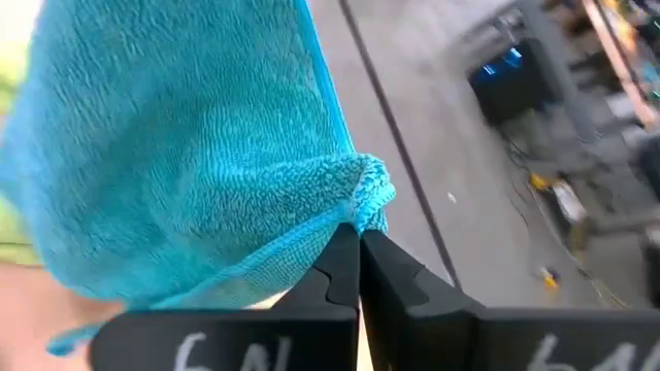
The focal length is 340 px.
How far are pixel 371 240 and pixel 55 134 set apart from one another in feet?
0.47

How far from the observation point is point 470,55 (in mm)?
2760

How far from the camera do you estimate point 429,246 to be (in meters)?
1.79

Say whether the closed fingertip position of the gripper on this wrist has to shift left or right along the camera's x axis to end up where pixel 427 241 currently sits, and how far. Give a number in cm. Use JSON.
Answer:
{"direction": "right", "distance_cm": 52.1}

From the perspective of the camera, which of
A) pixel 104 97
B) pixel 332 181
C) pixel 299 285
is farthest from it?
pixel 104 97

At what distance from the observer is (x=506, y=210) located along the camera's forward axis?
2353 mm

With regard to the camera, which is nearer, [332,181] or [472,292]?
[332,181]

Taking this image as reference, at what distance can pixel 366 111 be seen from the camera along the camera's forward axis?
182.7 cm

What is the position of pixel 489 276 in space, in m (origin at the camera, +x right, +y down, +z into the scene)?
(0.972, 0.552, 2.010)

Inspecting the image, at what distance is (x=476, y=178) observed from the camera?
2.26m

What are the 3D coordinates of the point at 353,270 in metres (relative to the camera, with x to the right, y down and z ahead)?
(0.005, 0.018, 0.072)

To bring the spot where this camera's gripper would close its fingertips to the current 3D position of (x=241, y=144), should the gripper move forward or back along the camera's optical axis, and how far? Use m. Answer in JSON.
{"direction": "forward", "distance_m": 0.031}

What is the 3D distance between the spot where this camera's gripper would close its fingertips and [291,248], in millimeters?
28

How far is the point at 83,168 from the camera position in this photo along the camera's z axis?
0.15 metres

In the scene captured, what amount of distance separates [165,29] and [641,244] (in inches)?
194.78

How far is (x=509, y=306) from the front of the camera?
2.04 meters

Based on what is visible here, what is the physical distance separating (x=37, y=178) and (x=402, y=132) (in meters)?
1.92

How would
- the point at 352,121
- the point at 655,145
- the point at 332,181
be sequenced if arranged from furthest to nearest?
1. the point at 655,145
2. the point at 352,121
3. the point at 332,181

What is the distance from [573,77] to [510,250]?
1.36 m

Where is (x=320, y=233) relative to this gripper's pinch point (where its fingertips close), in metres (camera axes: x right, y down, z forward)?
(-0.013, -0.002, 0.009)

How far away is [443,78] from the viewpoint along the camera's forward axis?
2.40 meters

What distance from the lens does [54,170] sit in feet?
0.48

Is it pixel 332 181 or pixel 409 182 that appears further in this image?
pixel 409 182

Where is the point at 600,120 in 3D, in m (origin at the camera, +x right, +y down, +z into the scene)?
(2.046, -0.492, 2.489)

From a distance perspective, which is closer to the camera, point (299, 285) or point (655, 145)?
point (299, 285)

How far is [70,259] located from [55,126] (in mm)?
64

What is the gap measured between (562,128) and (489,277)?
5.578 ft
